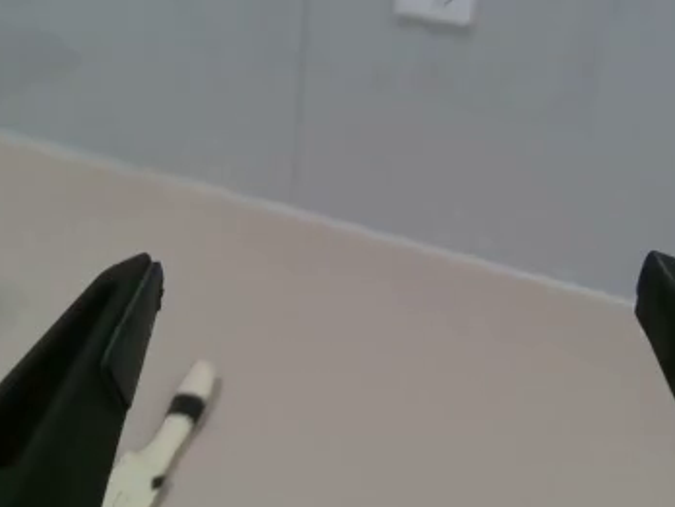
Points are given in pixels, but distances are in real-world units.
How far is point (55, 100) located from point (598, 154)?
2.202 ft

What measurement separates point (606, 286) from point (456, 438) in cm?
30.4

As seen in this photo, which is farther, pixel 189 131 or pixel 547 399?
pixel 189 131

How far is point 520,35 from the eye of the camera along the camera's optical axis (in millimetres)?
617

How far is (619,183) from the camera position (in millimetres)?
636

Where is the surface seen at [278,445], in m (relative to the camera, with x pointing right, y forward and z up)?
(-0.043, 0.459, -0.141)

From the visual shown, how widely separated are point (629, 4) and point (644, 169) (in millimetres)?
155

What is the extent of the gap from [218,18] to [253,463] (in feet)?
1.607

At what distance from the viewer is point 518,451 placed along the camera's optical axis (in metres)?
0.459

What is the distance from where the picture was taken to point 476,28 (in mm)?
629

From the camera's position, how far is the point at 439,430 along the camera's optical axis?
0.471 meters

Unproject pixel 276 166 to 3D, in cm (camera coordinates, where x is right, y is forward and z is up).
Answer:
(-7.2, 75.8, 10.2)

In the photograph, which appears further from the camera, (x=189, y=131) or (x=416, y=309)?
(x=189, y=131)

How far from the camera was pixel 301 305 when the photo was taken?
1.838 feet

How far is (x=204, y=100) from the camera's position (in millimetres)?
768

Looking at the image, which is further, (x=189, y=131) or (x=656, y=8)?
(x=189, y=131)

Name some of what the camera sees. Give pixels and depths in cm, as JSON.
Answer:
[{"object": "knife", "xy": [154, 473], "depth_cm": 43.1}]

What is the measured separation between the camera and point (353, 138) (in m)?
0.721
